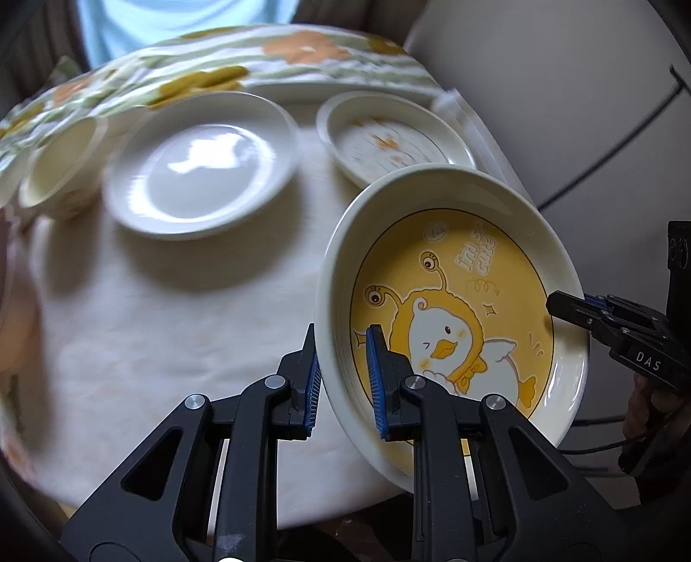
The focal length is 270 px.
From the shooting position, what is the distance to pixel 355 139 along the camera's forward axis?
0.829 feet

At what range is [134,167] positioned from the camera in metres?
0.18

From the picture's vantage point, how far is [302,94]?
237 mm

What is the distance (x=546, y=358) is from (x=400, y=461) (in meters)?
0.13

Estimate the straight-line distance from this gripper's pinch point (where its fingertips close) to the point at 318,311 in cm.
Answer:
3.9

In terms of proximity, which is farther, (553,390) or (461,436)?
(553,390)

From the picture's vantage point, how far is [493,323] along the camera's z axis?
0.462 feet

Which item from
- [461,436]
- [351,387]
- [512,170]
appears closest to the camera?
[461,436]

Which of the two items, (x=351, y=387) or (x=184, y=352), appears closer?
(x=351, y=387)

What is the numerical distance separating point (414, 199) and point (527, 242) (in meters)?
0.10

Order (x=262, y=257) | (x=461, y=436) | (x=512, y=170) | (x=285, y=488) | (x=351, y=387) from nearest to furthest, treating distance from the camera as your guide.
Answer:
1. (x=461, y=436)
2. (x=351, y=387)
3. (x=285, y=488)
4. (x=262, y=257)
5. (x=512, y=170)

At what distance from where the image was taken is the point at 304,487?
0.12 m

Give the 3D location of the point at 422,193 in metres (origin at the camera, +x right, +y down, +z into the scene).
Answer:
(0.045, -0.042, 0.147)

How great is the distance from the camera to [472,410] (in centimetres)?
6.8

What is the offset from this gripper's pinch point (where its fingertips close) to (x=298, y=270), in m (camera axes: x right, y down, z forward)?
(-0.033, -0.032, 0.055)

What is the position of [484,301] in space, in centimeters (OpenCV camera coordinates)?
(8.4, 2.2, 14.5)

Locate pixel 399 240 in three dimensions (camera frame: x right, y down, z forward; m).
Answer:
(0.030, -0.014, 0.144)

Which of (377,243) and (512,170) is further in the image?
(512,170)

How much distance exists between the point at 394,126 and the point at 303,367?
28.6 cm

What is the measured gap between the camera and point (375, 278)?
13.3 centimetres

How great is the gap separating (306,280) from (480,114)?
88.5 centimetres

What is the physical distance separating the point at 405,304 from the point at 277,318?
0.09 meters

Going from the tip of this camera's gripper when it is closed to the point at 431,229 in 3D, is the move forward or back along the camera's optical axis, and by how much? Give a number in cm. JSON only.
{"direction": "forward", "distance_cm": 2.2}

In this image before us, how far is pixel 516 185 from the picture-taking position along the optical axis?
21.8cm

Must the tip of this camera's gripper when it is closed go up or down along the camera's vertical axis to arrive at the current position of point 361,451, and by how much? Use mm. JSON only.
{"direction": "down", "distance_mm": 33}

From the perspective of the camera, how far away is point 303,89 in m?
0.23

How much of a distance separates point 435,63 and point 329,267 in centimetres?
114.5
